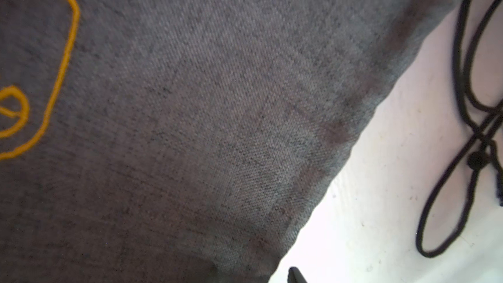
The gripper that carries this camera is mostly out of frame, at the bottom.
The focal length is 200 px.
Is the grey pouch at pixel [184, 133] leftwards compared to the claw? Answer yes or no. yes
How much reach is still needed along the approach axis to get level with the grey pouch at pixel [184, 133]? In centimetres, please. 1.4 cm
